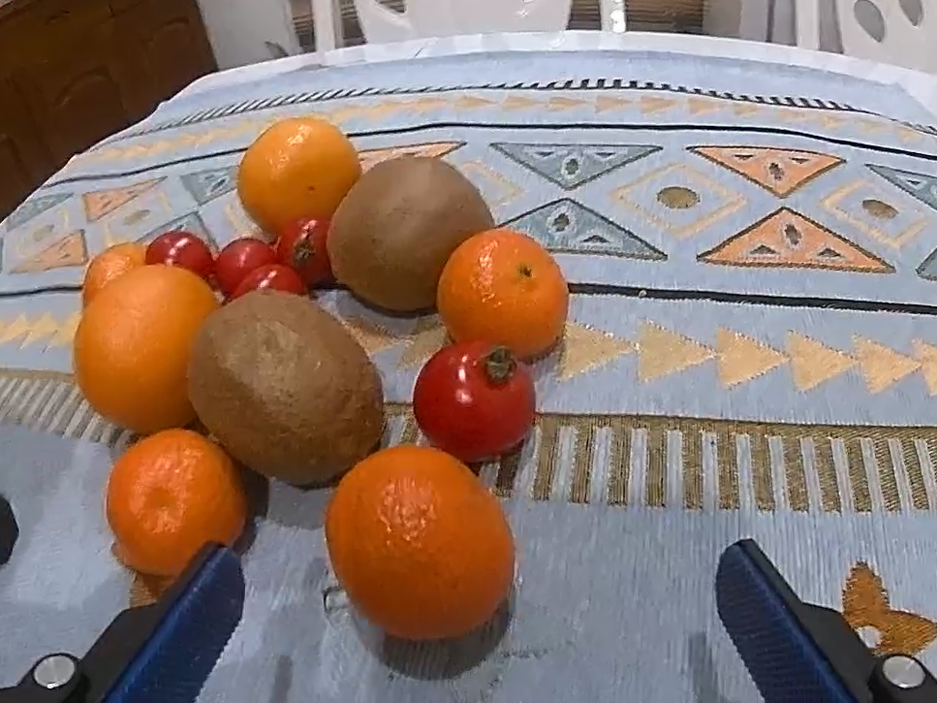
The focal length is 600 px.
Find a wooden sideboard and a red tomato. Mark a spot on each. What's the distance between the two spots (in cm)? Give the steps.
Wooden sideboard: at (44, 79), depth ≈ 96.7 cm
Red tomato: at (475, 399), depth ≈ 15.6 cm
Gap in the image plane ≈ 120.9 cm
Depth gap = 96.7 - 15.6 = 81.1 cm
Total distance = √(gap in the image plane² + depth gap²) = √(120.9² + 81.1²) = 145.6 cm
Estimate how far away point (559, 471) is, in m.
0.167
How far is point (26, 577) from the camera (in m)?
0.157
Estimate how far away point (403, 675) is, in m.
0.133
